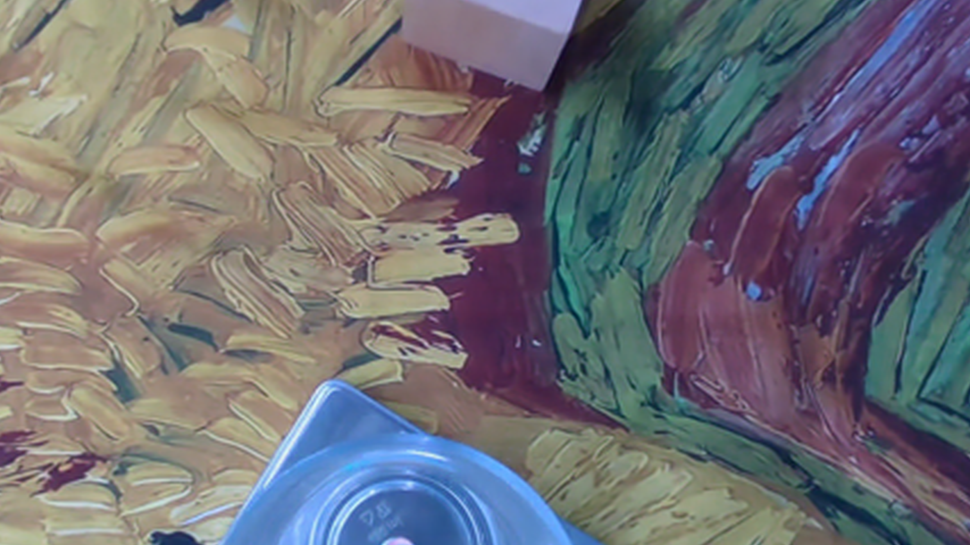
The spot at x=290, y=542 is 2.0 centimetres above the table.
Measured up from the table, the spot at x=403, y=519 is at 1.9 centimetres.
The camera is 38.6 centimetres above the table.
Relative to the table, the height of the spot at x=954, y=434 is 0.0 centimetres.
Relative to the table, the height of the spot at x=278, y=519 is 2.0 centimetres.
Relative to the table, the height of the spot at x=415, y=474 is 2.2 centimetres.
